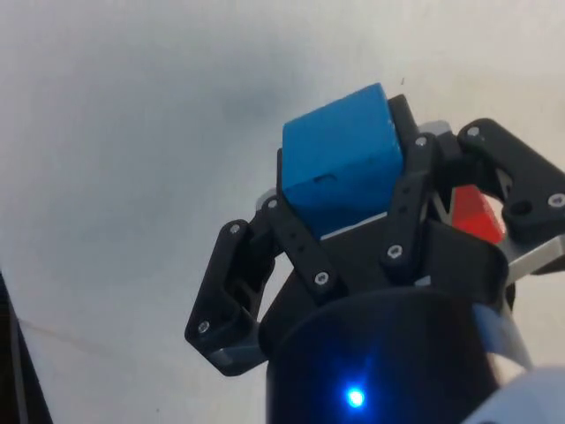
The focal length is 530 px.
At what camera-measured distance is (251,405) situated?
1.972ft

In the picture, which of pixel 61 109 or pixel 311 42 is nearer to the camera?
pixel 311 42

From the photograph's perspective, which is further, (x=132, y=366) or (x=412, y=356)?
(x=132, y=366)

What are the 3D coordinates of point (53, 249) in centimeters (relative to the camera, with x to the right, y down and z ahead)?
(-18.9, 2.3, 44.3)

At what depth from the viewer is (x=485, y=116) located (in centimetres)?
35.4

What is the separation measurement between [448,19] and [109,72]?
20.7 centimetres

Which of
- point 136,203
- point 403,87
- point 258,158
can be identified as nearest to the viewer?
point 403,87

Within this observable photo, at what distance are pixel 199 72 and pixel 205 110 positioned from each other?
1.05 inches

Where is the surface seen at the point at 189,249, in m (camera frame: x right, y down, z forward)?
(-0.078, 0.023, 0.441)

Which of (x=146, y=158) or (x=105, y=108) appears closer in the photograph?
(x=105, y=108)

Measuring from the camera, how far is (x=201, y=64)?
1.096 feet

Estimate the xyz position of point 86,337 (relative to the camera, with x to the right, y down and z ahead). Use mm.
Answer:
(-191, 112, 521)

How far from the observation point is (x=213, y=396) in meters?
0.591

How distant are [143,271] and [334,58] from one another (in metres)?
0.245

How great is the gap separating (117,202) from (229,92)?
0.428ft

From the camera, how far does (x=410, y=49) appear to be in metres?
0.325

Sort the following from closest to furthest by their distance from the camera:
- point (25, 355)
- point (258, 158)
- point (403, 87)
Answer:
point (403, 87) < point (258, 158) < point (25, 355)

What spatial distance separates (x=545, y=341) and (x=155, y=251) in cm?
37.2

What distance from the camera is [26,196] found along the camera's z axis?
0.406 metres

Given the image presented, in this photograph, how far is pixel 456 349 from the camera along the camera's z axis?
108 mm

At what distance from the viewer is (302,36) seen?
321 millimetres

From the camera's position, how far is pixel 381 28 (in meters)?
0.317

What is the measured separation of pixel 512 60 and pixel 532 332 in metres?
0.284
